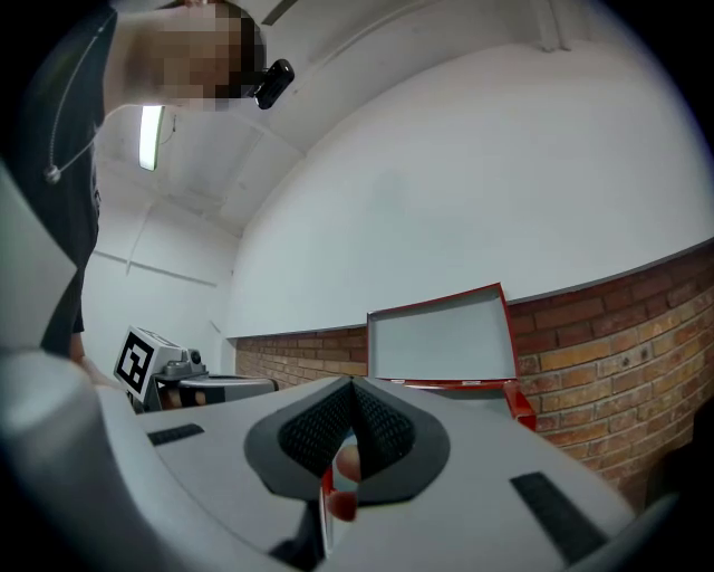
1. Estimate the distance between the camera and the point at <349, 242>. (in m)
0.67
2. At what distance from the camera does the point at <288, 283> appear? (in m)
0.94
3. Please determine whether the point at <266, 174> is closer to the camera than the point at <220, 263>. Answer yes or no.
yes
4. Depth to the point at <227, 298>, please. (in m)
2.07
